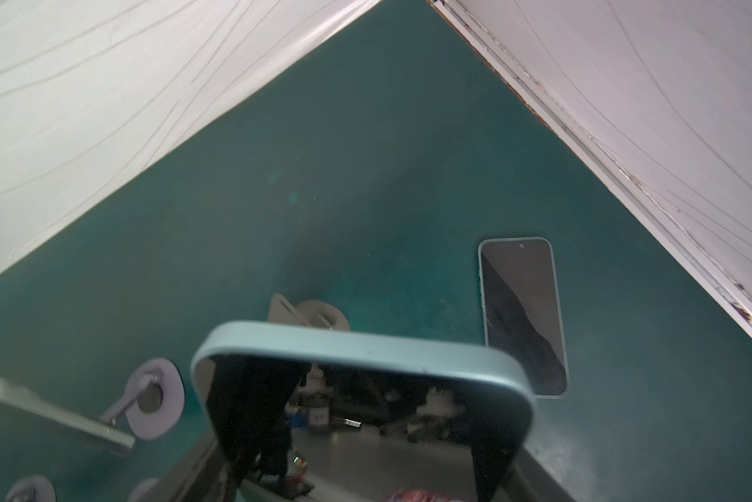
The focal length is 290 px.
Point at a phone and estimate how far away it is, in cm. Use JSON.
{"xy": [520, 296], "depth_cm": 31.0}
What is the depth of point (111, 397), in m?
0.386
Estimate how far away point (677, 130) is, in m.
0.279
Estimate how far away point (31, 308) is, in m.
0.447
